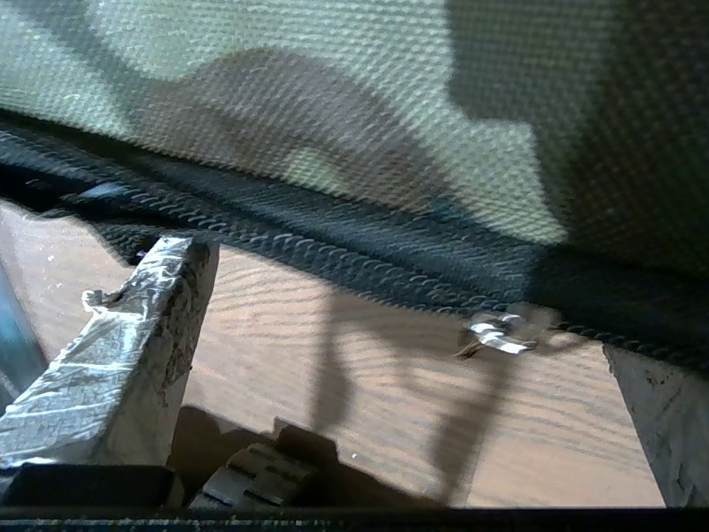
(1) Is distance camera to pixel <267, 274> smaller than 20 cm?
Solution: no
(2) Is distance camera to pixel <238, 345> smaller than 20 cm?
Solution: no
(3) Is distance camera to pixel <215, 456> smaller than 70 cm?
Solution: yes
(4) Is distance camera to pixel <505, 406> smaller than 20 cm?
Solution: no
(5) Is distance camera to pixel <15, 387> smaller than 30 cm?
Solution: no
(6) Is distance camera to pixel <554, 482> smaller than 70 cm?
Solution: yes
